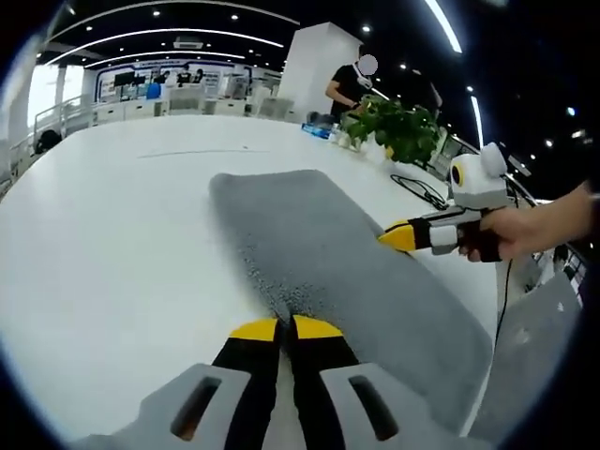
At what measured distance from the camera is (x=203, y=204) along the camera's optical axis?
0.682 feet

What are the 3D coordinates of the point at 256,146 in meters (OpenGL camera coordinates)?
(-0.092, 0.199, -0.450)

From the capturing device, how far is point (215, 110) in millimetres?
2136

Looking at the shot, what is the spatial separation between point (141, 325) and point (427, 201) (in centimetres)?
70.3

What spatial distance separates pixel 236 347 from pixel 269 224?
0.134 metres

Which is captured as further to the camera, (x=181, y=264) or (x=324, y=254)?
(x=324, y=254)

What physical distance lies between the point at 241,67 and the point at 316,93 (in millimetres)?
3958

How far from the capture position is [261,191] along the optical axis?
0.239 m

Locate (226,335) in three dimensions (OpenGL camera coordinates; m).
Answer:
(-0.042, -0.067, -0.107)

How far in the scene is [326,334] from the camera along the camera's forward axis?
8.5 centimetres

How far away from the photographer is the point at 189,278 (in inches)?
5.13

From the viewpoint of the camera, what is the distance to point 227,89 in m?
2.667

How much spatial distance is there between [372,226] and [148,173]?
1.077 feet

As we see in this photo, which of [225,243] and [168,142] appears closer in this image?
[225,243]

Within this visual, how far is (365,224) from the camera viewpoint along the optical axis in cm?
23.6

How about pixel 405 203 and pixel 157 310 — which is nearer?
pixel 157 310

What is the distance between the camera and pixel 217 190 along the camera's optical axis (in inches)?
8.83
